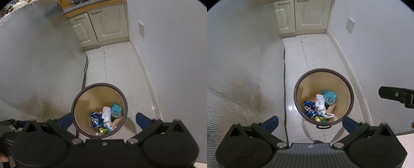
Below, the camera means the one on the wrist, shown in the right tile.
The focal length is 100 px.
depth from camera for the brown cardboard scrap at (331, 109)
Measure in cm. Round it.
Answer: 52cm or so.
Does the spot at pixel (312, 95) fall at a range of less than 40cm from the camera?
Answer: no
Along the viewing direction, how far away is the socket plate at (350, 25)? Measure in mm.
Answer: The depth is 519mm.
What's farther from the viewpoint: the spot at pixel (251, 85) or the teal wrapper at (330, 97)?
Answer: The teal wrapper at (330, 97) is the farther one.
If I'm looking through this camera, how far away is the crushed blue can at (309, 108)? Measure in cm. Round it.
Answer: Roughly 53cm from the viewpoint.
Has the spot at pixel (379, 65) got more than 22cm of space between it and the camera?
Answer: yes
